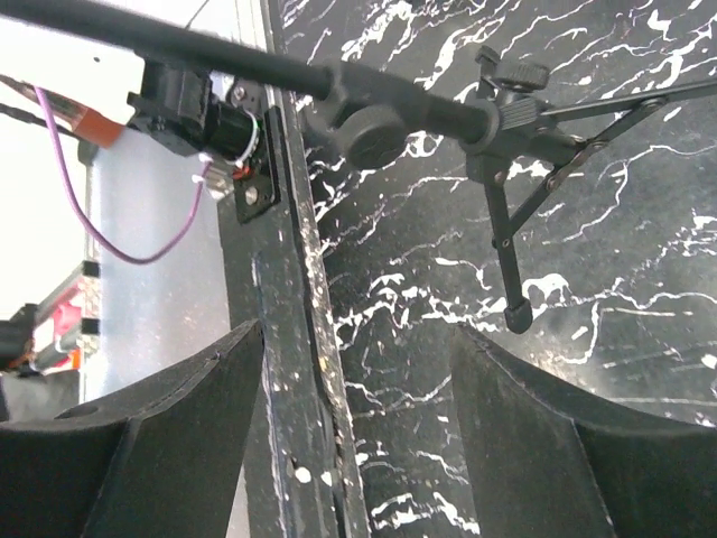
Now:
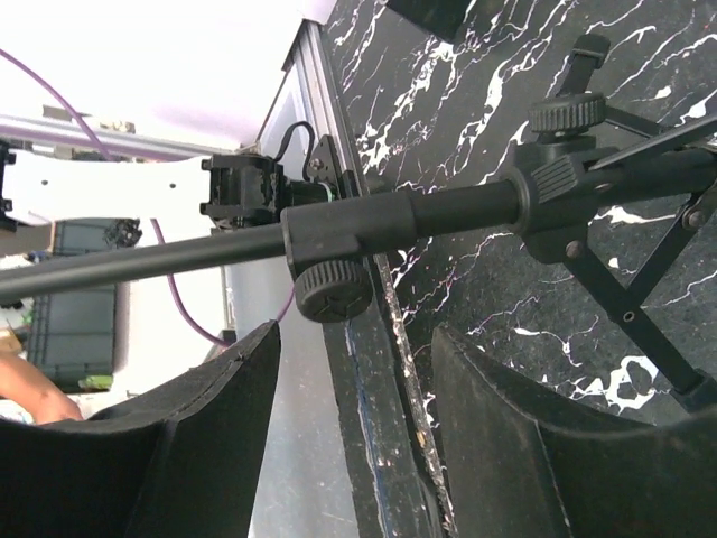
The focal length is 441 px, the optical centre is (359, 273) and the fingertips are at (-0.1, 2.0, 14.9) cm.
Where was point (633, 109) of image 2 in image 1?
[561, 89]
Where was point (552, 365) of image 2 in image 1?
[465, 289]
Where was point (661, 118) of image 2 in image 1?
[580, 99]
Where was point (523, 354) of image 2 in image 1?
[441, 280]
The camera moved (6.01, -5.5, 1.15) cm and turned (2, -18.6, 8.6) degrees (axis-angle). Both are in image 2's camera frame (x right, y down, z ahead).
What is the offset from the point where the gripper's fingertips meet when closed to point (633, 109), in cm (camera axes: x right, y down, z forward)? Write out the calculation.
Same point in image 1: (561, 89)
Lens distortion: small
Corrected for the turn = (561, 89) rotated by (-2, 18.6, -8.6) degrees = (727, 21)
Disparity in x = 727 - 633 = 94 px
Pixels from centre = 727 - 359 = 368 px
Depth = (focal length * move right - pixels from centre * move ahead) / disparity = (441 * 6.01 - 368 * 1.15) / 94 = (2650.41 - 423.2) / 94 = 2227.21 / 94 = 23.7 cm
Right of the camera ~ 15.0 cm
Down from the camera ~ -9.0 cm
Offset = (right, down, depth) - fingertips = (15.0, -9.0, 23.7) - (-0.1, 2.0, 14.9) = (15.1, -11.0, 8.8) cm
If I closed now, would that point be between the fingertips? no
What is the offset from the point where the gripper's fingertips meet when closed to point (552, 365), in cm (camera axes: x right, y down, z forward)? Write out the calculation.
Same point in image 1: (465, 289)
Lens distortion: small
Corrected for the turn = (465, 289) rotated by (-2, 18.6, -8.6) degrees = (638, 278)
Disparity in y = 278 - 365 = -87 px
Pixels from centre = 278 - 273 = 5 px
Depth = (focal length * move down - pixels from centre * move ahead) / disparity = (441 * (-5.5) - 5 * 1.15) / (-87) = (-2425.5 - 5.75) / (-87) = -2431.25 / (-87) = 27.9 cm
Right of the camera ~ 12.4 cm
Down from the camera ~ 5.9 cm
Offset = (right, down, depth) - fingertips = (12.4, 5.9, 27.9) - (-0.1, 2.0, 14.9) = (12.5, 3.9, 13.0) cm
If I closed now, would that point be between the fingertips? no
